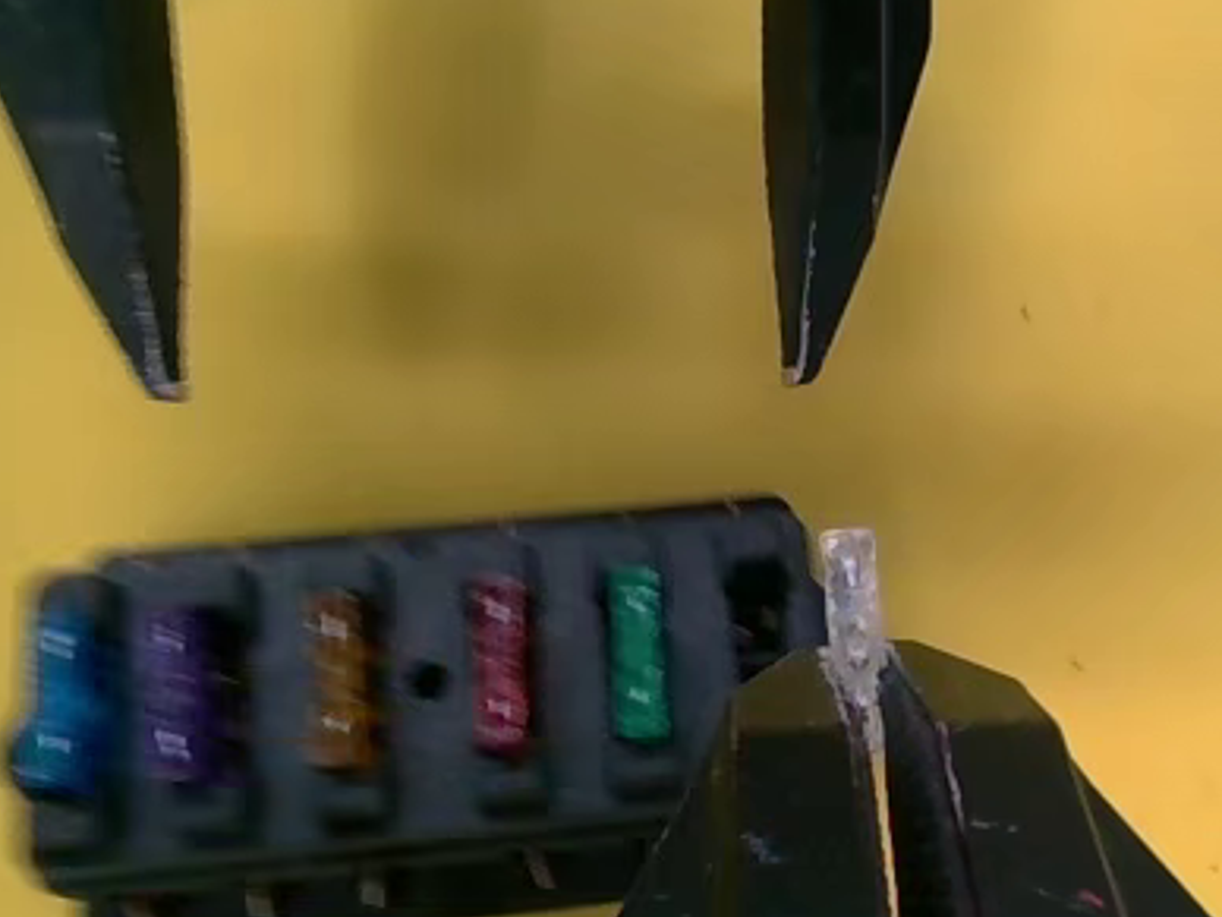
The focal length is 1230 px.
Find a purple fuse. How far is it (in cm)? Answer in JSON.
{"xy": [177, 666], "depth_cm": 13.7}
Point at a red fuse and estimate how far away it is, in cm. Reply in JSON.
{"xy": [502, 641], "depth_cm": 14.0}
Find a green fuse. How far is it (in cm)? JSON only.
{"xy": [640, 710], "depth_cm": 13.9}
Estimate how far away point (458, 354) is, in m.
0.17
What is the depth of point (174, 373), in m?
0.13
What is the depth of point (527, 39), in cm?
18.6
